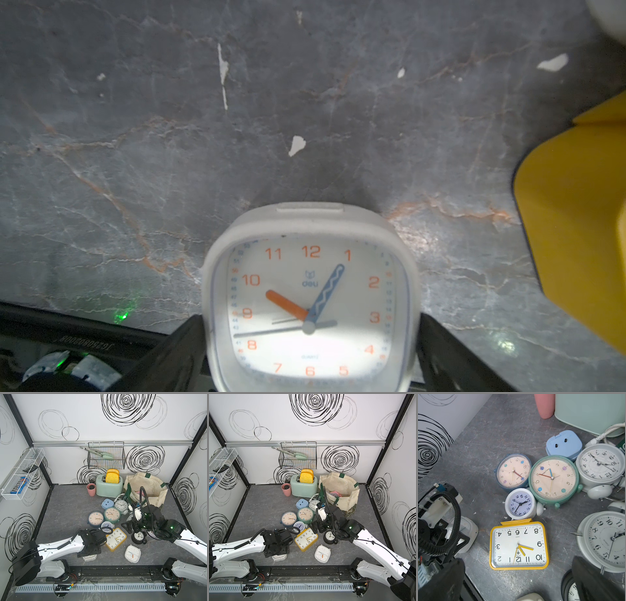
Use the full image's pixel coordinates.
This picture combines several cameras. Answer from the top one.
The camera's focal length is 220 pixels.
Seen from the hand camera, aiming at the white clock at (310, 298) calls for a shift up.
